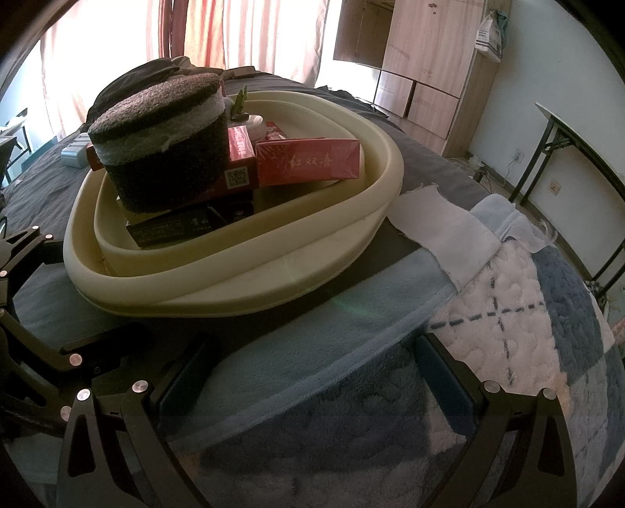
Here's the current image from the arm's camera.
When the spot at [272, 86] and the spot at [466, 162] are compared by camera distance, the farther is the spot at [466, 162].
Straight-line distance, the spot at [487, 96] to the spot at [192, 362]: 207 centimetres.
A straight line from the spot at [272, 86] to the spot at [449, 83] would be 141 centimetres long.
Measured from the camera, the farther of the spot at [204, 343] and the spot at [487, 96] is the spot at [487, 96].
The spot at [192, 362] has a depth from the camera of 8 centimetres.
From the spot at [204, 343] to the spot at [466, 162] it is 195 centimetres.
Weighing the spot at [509, 173] against the spot at [449, 83] for camera distance, the nearer is the spot at [449, 83].
